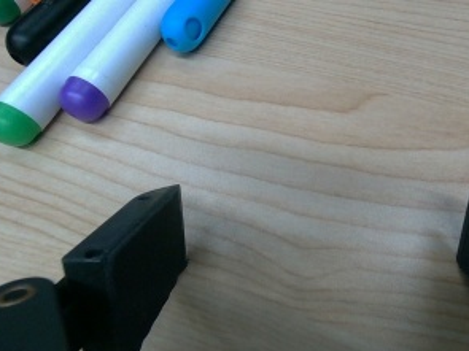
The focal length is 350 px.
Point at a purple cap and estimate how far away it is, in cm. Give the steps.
Position in the image: (85, 104)
Edge pixels: (73, 115), (93, 86)
Apparent size = sqrt((93 - 73)^2 + (115 - 86)^2) = 35 px
True size ≈ 1.2 cm
Distance from the camera = focal length * true size / apparent size = 350 * 1.2 / 35 = 12.0 cm
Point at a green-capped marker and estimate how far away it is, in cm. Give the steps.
Position in the image: (10, 126)
Edge pixels: (2, 140), (19, 112)
Apparent size = sqrt((19 - 2)^2 + (140 - 112)^2) = 33 px
True size ≈ 1.1 cm
Distance from the camera = focal length * true size / apparent size = 350 * 1.1 / 33 = 11.7 cm
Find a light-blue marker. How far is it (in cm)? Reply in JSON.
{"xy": [197, 19], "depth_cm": 13.3}
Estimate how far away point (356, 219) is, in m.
0.109
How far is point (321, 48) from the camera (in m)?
0.144
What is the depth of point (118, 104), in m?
0.131
